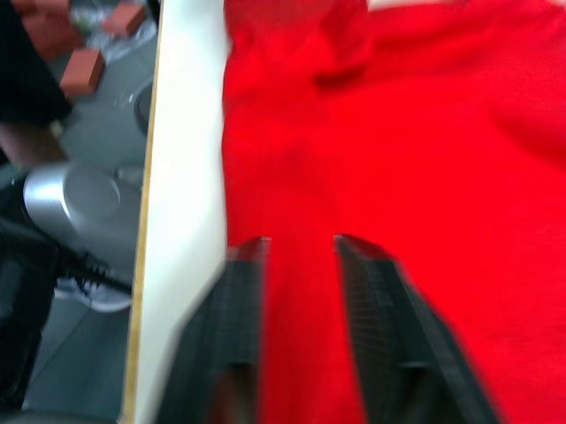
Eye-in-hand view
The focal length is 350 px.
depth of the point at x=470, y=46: 9.4 in.
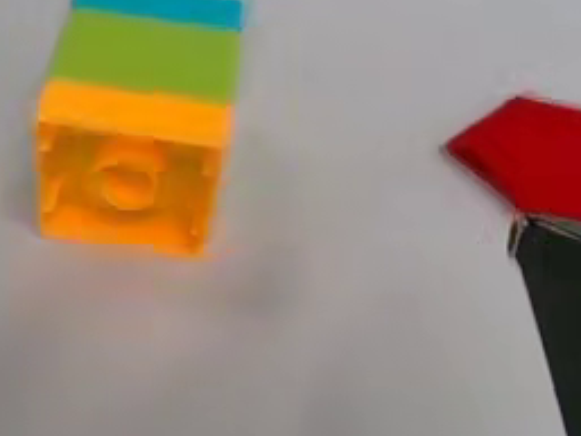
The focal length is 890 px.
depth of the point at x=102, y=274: 6.3 in.
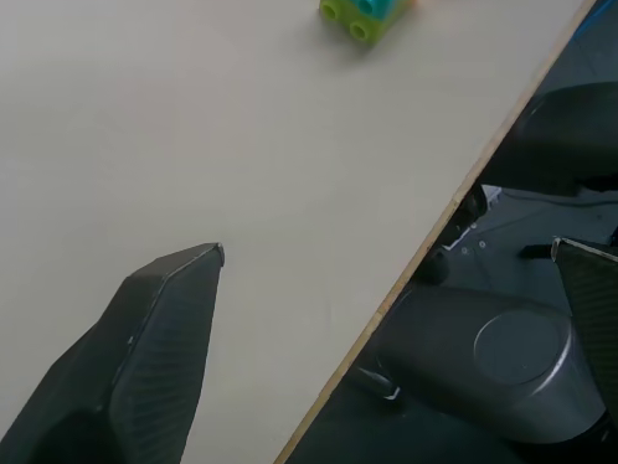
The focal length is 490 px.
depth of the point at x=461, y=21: 8.5 in.
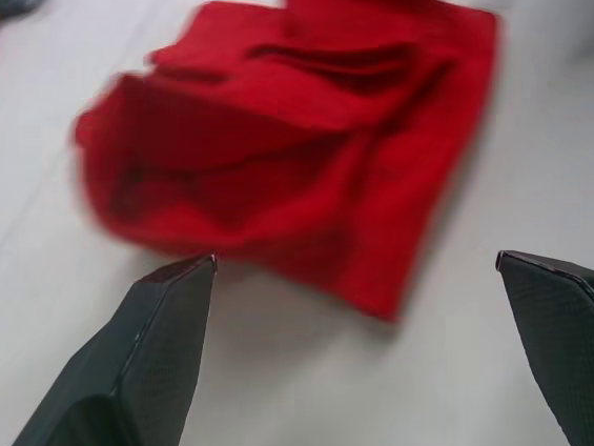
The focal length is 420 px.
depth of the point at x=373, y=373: 5.7 in.
